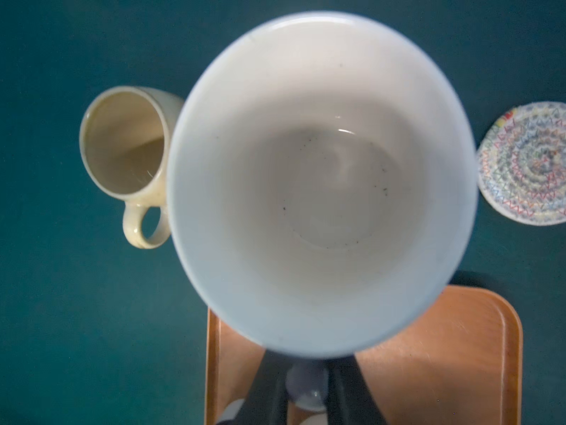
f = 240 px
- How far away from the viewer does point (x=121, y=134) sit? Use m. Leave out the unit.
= 0.228
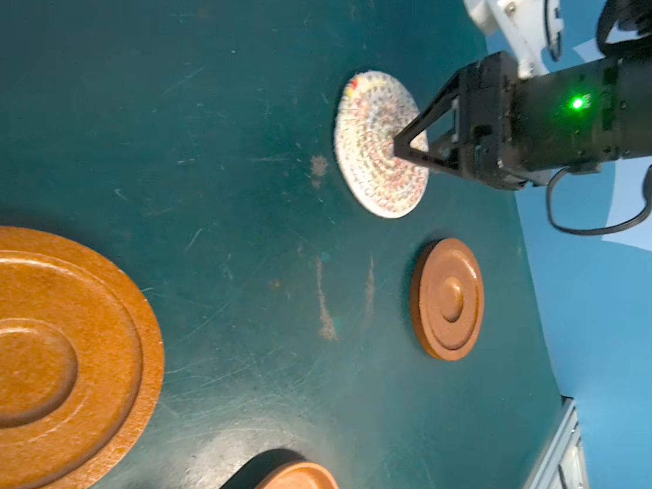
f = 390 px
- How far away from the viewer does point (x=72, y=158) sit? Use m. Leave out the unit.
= 0.197
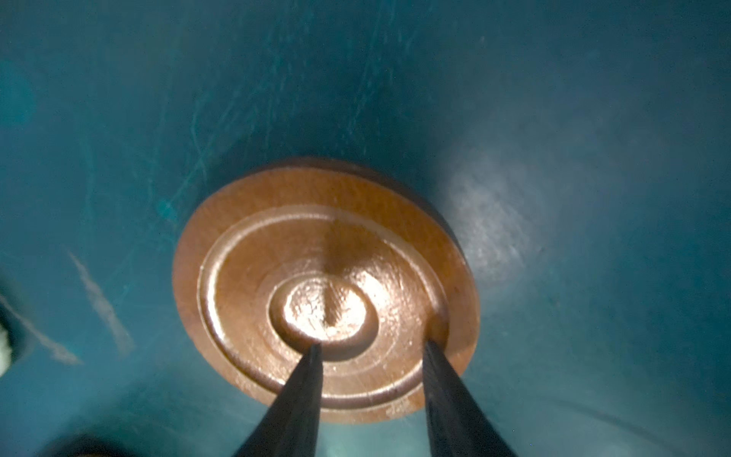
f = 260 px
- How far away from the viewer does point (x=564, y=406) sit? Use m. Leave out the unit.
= 0.114
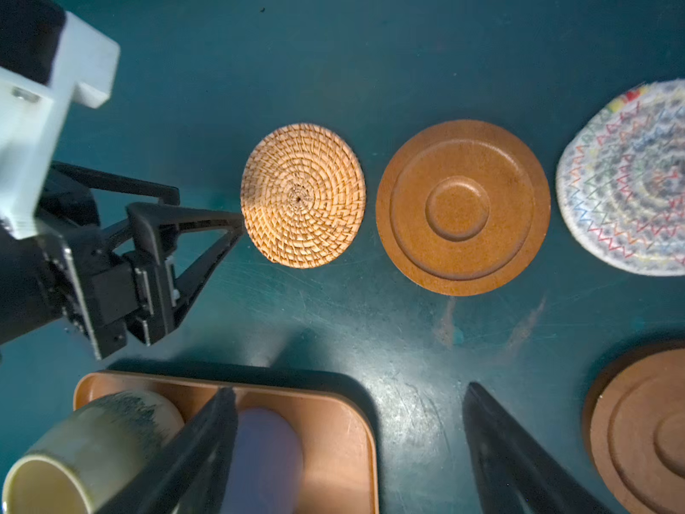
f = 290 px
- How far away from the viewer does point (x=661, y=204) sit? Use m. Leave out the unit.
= 0.166
